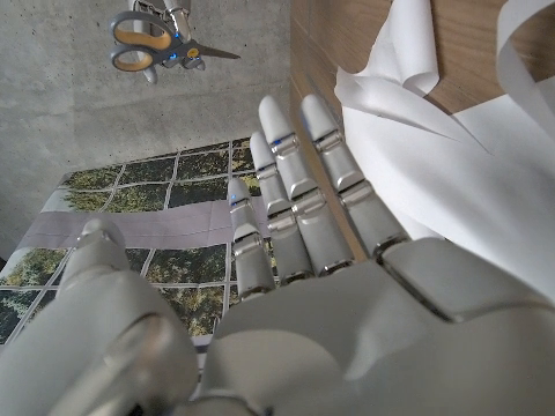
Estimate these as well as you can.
The spot at (1, 120) or the spot at (535, 86): which one is farther away from the camera?
The spot at (1, 120)

what is distance of the spot at (199, 123) to the camera
Approximately 104.4 cm

How far away does the spot at (518, 273) sit from the point where this was shot?
Approximately 21.8 cm

For this image, determine the depth of the spot at (139, 177).
Approximately 75.3 cm

How far off is the spot at (426, 28) from the spot at (206, 125)?
Approximately 90.4 cm

Which one is deeper in the image, the spot at (426, 28) or the spot at (206, 125)?
The spot at (206, 125)

I'm wondering how far the spot at (518, 273) is from the spot at (535, 86).
Approximately 12.9 cm

